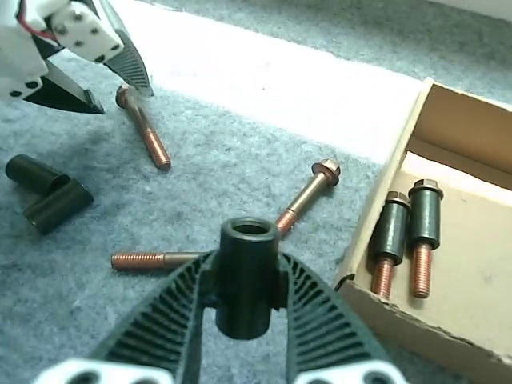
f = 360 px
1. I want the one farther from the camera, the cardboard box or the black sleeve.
The cardboard box
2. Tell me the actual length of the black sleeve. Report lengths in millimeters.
~40 mm
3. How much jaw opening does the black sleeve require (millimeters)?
~22 mm
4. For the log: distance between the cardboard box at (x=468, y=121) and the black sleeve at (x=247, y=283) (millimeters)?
~206 mm
